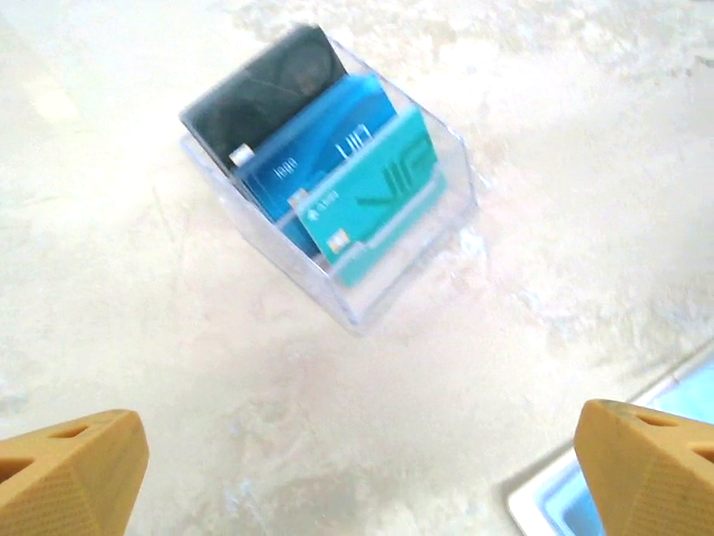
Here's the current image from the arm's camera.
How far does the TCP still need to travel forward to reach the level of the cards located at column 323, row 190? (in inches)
5.1
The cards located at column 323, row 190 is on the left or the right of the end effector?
left
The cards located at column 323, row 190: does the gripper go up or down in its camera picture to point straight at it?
up
